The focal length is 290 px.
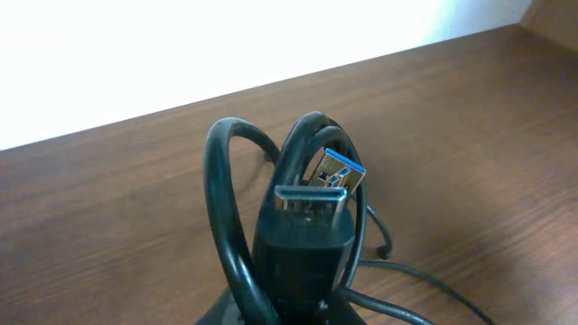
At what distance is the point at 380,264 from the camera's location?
32.9 centimetres

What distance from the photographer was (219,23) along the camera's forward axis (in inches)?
16.83

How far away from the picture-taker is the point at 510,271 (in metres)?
0.331

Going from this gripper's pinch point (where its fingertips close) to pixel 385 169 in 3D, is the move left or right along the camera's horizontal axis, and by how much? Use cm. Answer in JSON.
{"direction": "right", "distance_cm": 13.9}

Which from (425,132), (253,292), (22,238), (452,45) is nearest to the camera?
(253,292)

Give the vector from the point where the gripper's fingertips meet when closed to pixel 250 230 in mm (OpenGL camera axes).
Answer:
(-46, -47, -256)

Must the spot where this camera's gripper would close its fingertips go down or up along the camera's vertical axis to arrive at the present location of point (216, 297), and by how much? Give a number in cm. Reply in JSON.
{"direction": "down", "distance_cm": 10.5}

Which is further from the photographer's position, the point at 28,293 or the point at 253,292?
the point at 28,293

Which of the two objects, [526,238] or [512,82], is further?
[512,82]

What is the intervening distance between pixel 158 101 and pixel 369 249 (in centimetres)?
38.6

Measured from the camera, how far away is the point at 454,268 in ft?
1.085

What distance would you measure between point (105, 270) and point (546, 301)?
0.476 m

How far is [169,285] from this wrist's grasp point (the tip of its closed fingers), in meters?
0.264

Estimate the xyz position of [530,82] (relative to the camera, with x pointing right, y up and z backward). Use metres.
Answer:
(0.491, 0.164, -0.591)

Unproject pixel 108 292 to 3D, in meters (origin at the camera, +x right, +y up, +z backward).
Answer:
(-0.187, -0.133, -0.299)

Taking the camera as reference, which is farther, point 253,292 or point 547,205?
point 547,205

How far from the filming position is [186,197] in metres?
0.379

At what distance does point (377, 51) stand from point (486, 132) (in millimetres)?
268

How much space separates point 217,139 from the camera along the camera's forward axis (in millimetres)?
85

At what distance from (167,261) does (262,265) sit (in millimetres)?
300

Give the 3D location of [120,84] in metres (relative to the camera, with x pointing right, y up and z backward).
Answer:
(-0.246, 0.114, -0.423)

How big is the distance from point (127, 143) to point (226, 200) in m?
0.431

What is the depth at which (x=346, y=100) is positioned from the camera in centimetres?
52.4

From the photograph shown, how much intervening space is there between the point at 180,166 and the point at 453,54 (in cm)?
62.6

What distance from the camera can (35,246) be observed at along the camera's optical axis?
1.074 ft

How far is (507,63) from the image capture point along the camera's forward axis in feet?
2.095

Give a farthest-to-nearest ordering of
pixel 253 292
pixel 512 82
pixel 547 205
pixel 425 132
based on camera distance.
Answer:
pixel 512 82 > pixel 425 132 > pixel 547 205 > pixel 253 292
